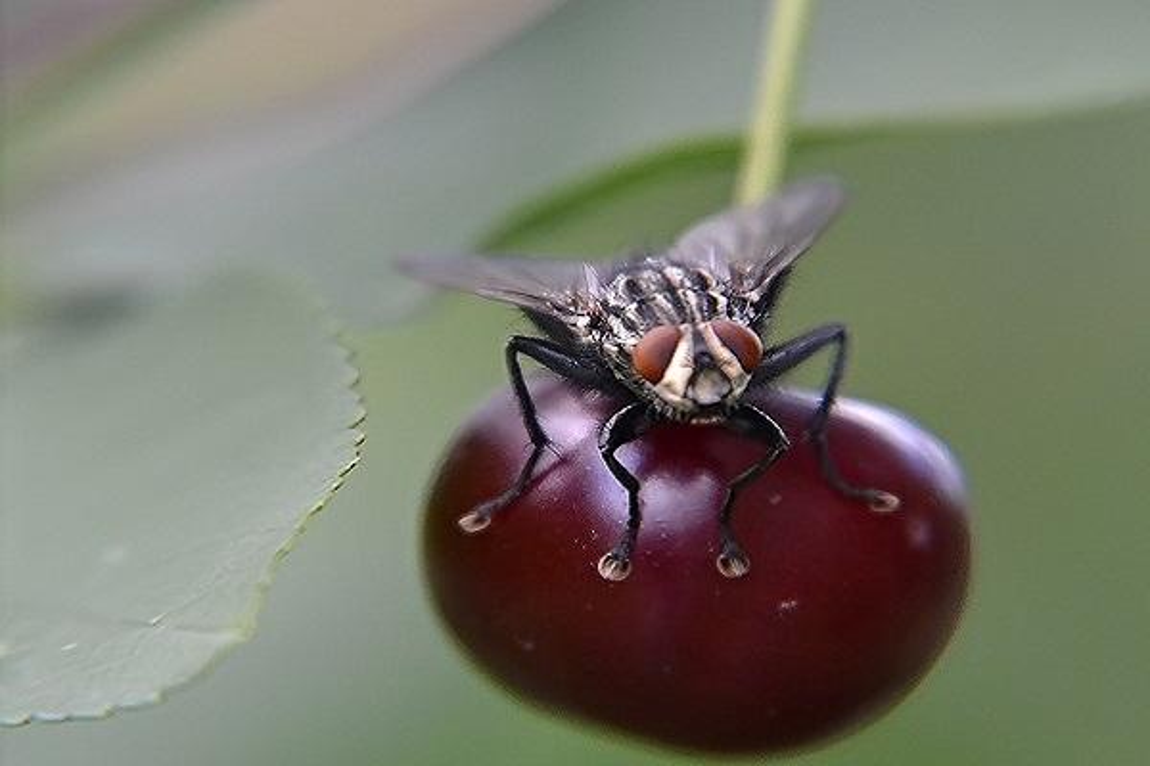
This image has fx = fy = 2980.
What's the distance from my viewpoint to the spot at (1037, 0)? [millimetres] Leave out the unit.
133
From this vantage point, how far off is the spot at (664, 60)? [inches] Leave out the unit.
5.6
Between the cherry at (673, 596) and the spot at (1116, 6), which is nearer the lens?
cherry at (673, 596)
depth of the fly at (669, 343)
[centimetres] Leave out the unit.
10.4
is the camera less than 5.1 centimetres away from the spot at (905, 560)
no
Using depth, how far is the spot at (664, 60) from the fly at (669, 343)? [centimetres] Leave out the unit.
4.0
